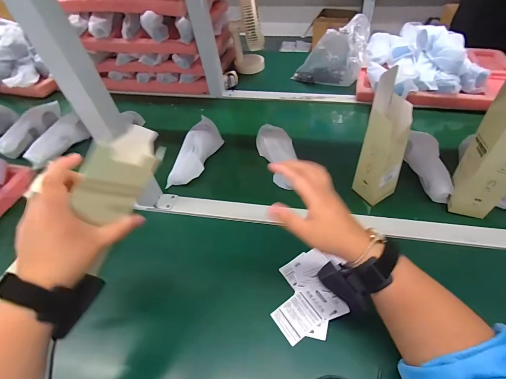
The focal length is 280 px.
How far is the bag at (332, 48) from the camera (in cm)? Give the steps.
Endpoints: (363, 14), (311, 83)
True size ≈ 26.2 cm
Size in pixels = sqrt((363 - 311)^2 + (83 - 14)^2) = 86 px
Distance from the camera = focal length * true size / size in pixels = 280 * 26.2 / 86 = 85.3 cm
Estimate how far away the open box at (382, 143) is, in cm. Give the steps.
Endpoints: (397, 66), (364, 199)
True size ≈ 24.0 cm
Size in pixels = sqrt((397 - 364)^2 + (199 - 66)^2) = 137 px
Distance from the camera = focal length * true size / size in pixels = 280 * 24.0 / 137 = 49.1 cm
